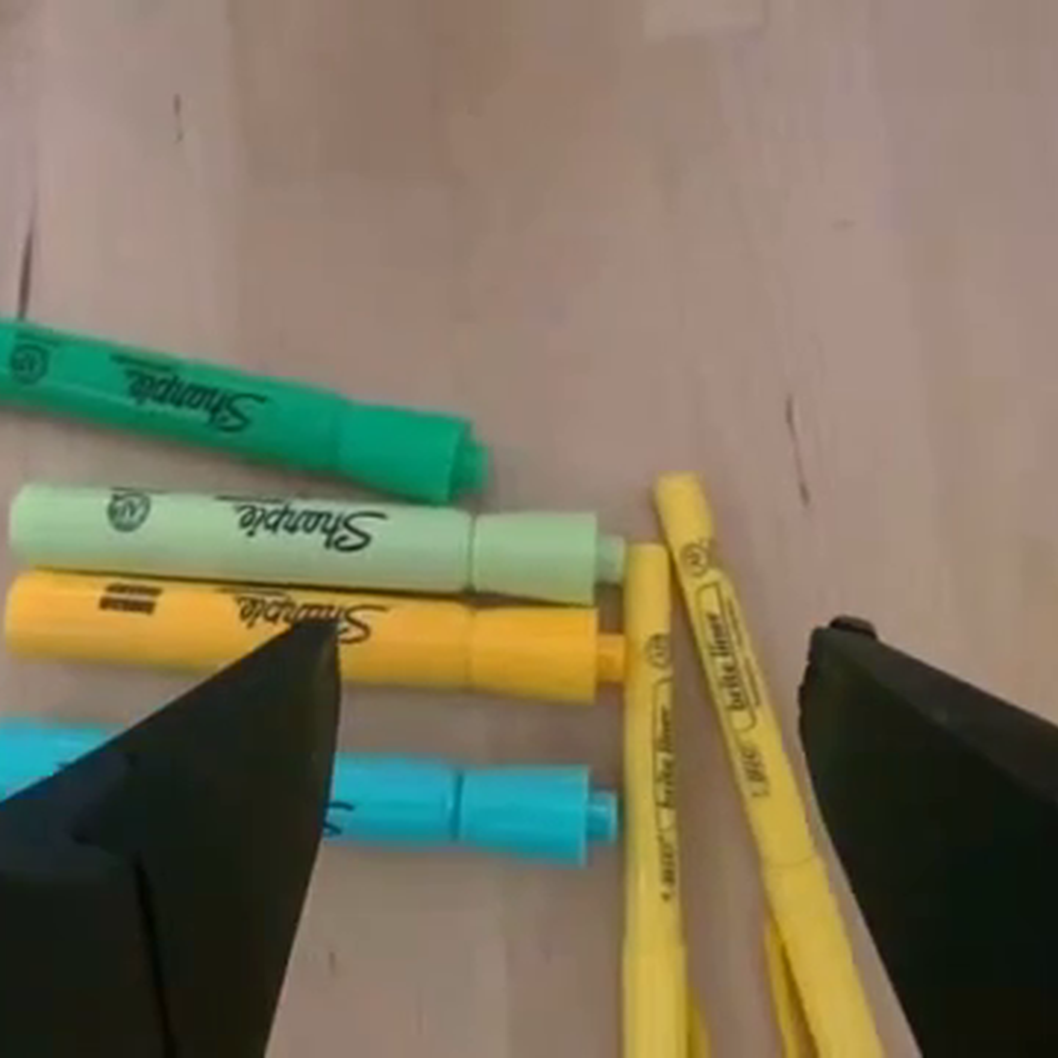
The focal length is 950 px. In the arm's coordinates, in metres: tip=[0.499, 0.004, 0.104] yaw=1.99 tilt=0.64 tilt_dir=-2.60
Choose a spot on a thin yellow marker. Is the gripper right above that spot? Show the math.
Thin yellow marker: at (656, 1009)
Where the gripper would land: (557, 732)
Offset right in the image ≈ 0.017 m
Offset up in the image ≈ -0.049 m
Image right, in the arm's axes = (cos(yaw), sin(yaw)) = (cos(1.99), sin(1.99)) = (-0.407, 0.913)
Image up, in the arm's axes = (-sin(yaw), cos(yaw)) = (-0.913, -0.407)
Move = offset right × image right + offset up × image up = 0.017 × (-0.407, 0.913) + (-0.049) × (-0.913, -0.407) = (0.038, 0.035) m
Goal = tip + move = (0.499, 0.004) + (0.038, 0.035) = (0.537, 0.039) m
Distance to move = √(0.038² + 0.035²) = 0.052 m
Lined up (within 0.02 m)? 0.052 ≥ 0.02, so no
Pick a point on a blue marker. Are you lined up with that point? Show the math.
Blue marker: at (530, 812)
Where the gripper would land: (557, 732)
Offset right in the image ≈ -0.006 m
Offset up in the image ≈ -0.015 m
Image right, in the arm's axes = (cos(yaw), sin(yaw)) = (cos(1.99), sin(1.99)) = (-0.407, 0.913)
Image up, in the arm's axes = (-sin(yaw), cos(yaw)) = (-0.913, -0.407)
Move = offset right × image right + offset up × image up = -0.006 × (-0.407, 0.913) + (-0.015) × (-0.913, -0.407) = (0.016, 0.001) m
Goal = tip + move = (0.499, 0.004) + (0.016, 0.001) = (0.515, 0.005) m
Distance to move = √(0.016² + 0.001²) = 0.016 m
Lined up (within 0.02 m)? 0.016 < 0.02, so yes
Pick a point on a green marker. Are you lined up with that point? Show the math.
Green marker: at (10, 362)
Where the gripper would land: (557, 732)
Offset right in the image ≈ -0.111 m
Offset up in the image ≈ 0.073 m
Image right, in the arm's axes = (cos(yaw), sin(yaw)) = (cos(1.99), sin(1.99)) = (-0.407, 0.913)
Image up, in the arm's axes = (-sin(yaw), cos(yaw)) = (-0.913, -0.407)
Move = offset right × image right + offset up × image up = -0.111 × (-0.407, 0.913) + 0.073 × (-0.913, -0.407) = (-0.021, -0.131) m
Goal = tip + move = (0.499, 0.004) + (-0.021, -0.131) = (0.478, -0.127) m
Distance to move = √((-0.021)² + (-0.131)²) = 0.133 m
Lined up (within 0.02 m)? 0.133 ≥ 0.02, so no
